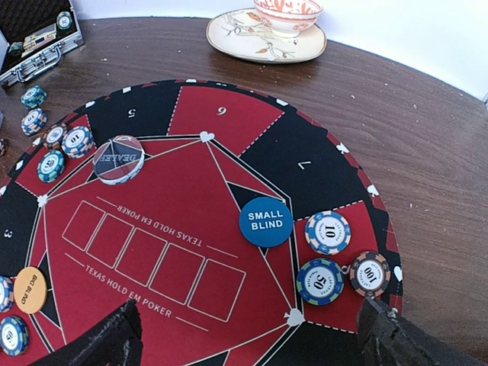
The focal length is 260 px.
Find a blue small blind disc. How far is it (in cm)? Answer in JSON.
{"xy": [266, 222], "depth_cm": 22.9}
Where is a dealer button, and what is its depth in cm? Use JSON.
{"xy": [119, 158], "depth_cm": 25.5}
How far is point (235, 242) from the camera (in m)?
0.222
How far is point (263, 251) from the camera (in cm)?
21.9
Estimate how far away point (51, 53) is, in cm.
37.2
